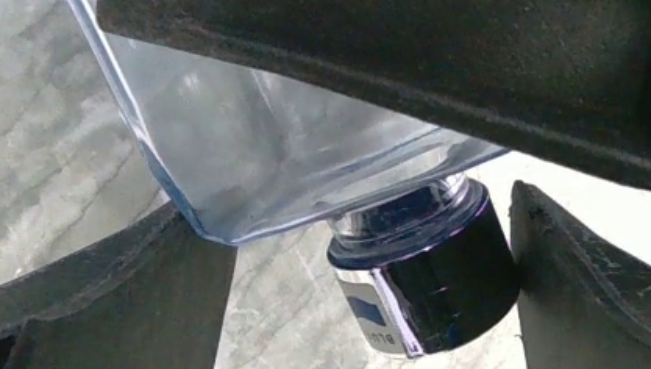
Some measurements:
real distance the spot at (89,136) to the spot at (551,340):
4.5 in.
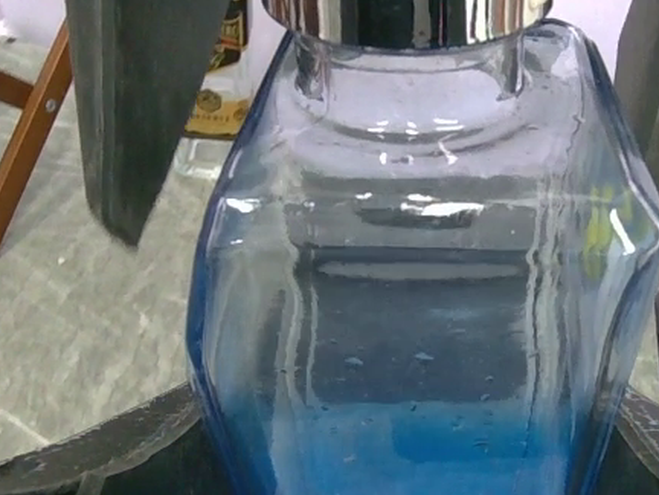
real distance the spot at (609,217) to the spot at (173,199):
20.0 in.
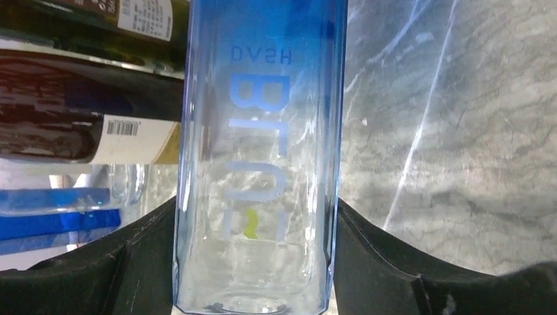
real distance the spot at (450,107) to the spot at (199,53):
4.9 in.
